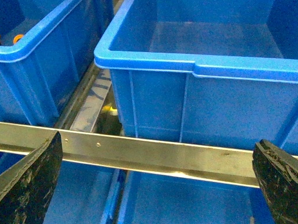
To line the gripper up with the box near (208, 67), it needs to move 6.4 cm right.
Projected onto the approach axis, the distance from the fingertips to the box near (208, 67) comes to 14.5 cm.
